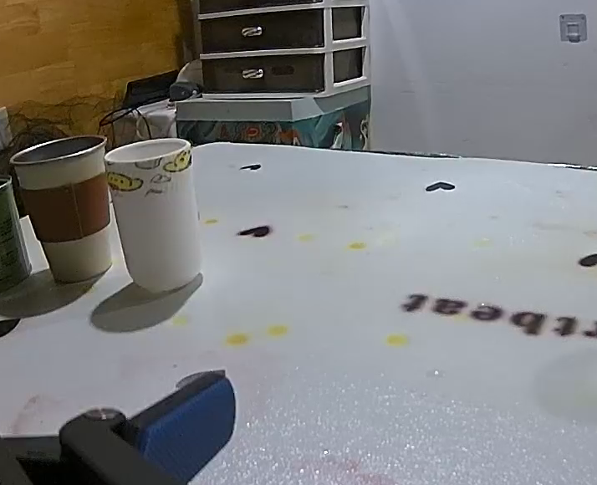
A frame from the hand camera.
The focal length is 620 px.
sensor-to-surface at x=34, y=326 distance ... 409 millimeters
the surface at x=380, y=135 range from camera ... 1377 millimeters
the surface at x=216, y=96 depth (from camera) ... 1303 millimeters
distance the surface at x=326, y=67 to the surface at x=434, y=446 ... 1020 millimeters
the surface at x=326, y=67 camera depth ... 1181 millimeters
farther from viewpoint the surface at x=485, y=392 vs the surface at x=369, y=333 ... the surface at x=369, y=333
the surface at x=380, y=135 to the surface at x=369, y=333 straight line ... 1070 millimeters
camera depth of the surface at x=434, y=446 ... 257 millimeters
